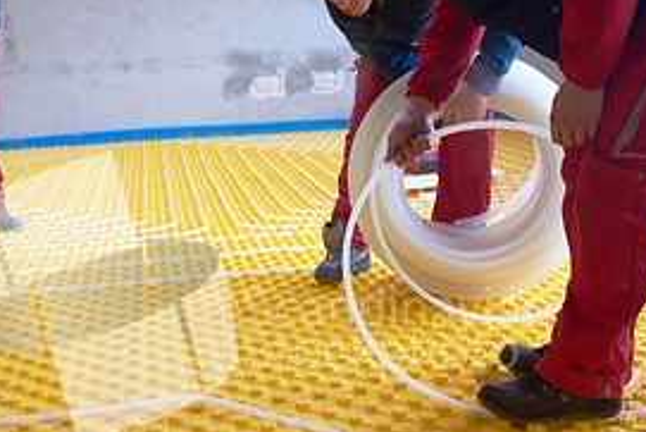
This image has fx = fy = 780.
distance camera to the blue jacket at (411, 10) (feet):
7.7
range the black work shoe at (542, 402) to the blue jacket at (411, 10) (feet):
4.1
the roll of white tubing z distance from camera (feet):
8.1
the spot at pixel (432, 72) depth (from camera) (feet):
6.6
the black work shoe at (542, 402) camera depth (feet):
5.7
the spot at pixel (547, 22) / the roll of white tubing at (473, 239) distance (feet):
3.0
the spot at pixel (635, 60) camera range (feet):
5.1
